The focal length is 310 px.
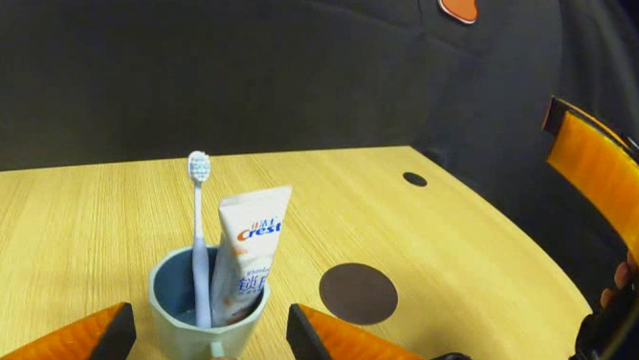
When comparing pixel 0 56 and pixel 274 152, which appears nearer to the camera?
pixel 0 56

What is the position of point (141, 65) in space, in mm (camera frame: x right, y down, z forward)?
(-232, -184, 340)

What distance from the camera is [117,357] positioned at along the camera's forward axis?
0.292 feet

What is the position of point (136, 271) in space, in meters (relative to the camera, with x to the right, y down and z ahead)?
(-0.183, 0.112, 0.263)

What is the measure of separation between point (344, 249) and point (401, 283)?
8.7cm

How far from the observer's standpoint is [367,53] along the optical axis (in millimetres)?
525

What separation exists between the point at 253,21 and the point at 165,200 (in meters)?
0.320

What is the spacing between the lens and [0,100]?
0.238 meters

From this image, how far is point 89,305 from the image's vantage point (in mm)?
205

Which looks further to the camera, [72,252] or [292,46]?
[292,46]

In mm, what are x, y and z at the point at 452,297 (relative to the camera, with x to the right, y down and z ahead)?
(182, 158, 337)

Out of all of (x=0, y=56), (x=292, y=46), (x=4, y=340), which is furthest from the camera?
(x=292, y=46)

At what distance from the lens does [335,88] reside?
53.7 cm

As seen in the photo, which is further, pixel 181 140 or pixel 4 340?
pixel 181 140

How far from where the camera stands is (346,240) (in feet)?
1.275

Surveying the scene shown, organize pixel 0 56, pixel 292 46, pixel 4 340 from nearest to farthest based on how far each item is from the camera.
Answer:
pixel 4 340 → pixel 0 56 → pixel 292 46

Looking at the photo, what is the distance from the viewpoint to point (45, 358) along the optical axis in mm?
57

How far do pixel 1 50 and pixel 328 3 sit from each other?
499 millimetres

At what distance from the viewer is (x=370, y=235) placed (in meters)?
0.409

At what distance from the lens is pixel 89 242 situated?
0.880 feet

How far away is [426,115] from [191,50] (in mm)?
479

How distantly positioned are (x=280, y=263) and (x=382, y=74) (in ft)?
1.440

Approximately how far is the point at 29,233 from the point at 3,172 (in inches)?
7.55
